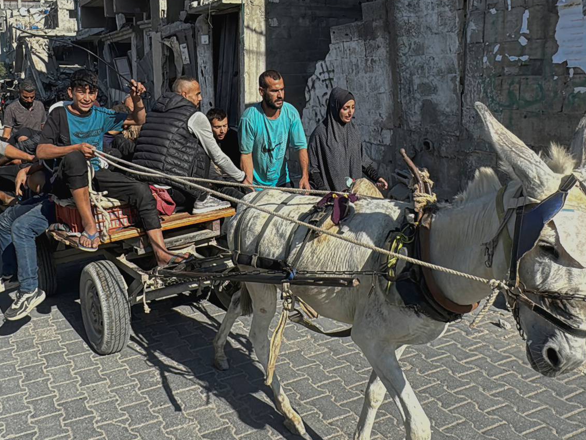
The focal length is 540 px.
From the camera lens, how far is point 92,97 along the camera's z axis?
4755mm

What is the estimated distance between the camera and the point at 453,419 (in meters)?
3.64

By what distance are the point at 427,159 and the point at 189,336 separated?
5063 mm

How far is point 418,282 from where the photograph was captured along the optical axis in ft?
8.70

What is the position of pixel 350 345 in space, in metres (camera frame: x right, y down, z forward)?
(0.47, 1.04, 4.65)

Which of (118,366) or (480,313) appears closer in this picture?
(480,313)

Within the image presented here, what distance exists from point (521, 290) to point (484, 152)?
5.67 meters

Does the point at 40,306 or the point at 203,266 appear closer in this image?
the point at 203,266

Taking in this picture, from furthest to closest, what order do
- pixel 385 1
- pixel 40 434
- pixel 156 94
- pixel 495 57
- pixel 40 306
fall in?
pixel 156 94 → pixel 385 1 → pixel 495 57 → pixel 40 306 → pixel 40 434

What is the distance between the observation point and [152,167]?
14.2ft

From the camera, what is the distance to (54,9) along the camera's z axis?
34699 millimetres

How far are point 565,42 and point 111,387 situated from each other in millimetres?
5996

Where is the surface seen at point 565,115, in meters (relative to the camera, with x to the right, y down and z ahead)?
(3.17, -1.22, 6.46)

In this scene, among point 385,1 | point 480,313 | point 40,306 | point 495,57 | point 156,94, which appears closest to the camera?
point 480,313

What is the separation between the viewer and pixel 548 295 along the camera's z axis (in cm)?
209

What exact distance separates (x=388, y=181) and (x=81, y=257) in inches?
209

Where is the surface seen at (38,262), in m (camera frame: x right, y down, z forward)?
(-2.53, 0.42, 5.32)

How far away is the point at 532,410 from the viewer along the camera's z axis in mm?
3766

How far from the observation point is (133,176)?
4.38m

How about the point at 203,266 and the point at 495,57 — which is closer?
the point at 203,266

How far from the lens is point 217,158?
14.4ft

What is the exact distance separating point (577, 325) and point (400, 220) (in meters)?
1.11

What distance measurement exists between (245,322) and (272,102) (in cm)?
211
